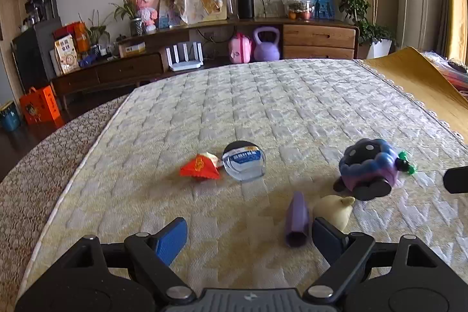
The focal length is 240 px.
[request] How long is the purple tube at (296, 222) in actual size? Say it as you would aloud.
[reply] Four centimetres
[request] Is the purple tube at (296, 222) small enough across to fit a 3 centimetres opening?
[reply] Yes
[request] please estimate depth for the orange box at (47, 110)
Say it as you would aloud.
[reply] One hundred fifty-one centimetres
